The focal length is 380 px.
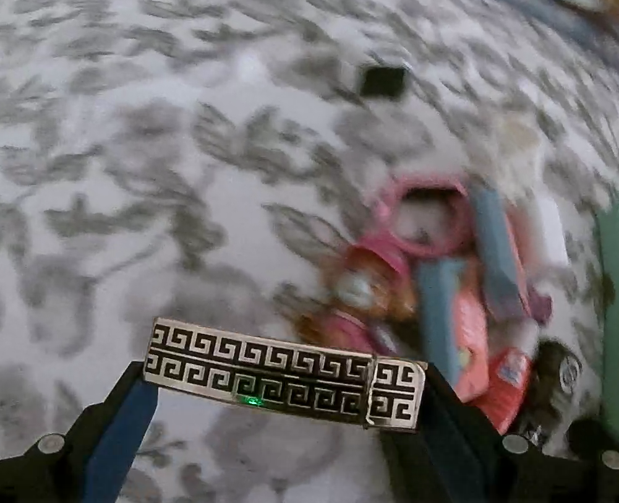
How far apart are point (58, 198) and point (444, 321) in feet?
0.755

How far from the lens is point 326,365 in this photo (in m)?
0.096

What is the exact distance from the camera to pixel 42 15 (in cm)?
27.2

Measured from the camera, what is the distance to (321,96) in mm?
247

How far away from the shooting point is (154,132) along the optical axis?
222mm

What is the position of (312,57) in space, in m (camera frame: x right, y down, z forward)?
(0.005, -0.147, 0.261)

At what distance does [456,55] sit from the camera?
0.286 m

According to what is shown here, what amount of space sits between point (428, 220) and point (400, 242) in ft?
0.114

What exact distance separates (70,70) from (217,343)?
0.280 m

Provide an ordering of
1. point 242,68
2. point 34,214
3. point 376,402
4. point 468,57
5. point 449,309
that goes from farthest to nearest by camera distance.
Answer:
point 468,57 → point 242,68 → point 34,214 → point 449,309 → point 376,402

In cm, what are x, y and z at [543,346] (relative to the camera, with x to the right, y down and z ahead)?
(13.9, 5.4, 18.8)

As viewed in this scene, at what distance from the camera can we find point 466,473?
0.228 ft

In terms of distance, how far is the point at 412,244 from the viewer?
213 millimetres

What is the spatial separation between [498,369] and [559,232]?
0.085 metres

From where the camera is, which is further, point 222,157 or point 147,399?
point 222,157

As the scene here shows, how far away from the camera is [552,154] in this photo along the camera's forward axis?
258 mm

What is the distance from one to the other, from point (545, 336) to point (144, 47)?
358 millimetres

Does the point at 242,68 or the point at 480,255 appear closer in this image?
the point at 480,255

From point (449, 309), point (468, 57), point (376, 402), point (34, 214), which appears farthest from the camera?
point (468, 57)

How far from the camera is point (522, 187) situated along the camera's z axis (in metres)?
0.228

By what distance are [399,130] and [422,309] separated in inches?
5.16

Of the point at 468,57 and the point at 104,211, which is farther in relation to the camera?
the point at 468,57

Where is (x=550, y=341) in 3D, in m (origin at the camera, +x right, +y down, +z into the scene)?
(0.143, 0.051, 0.187)
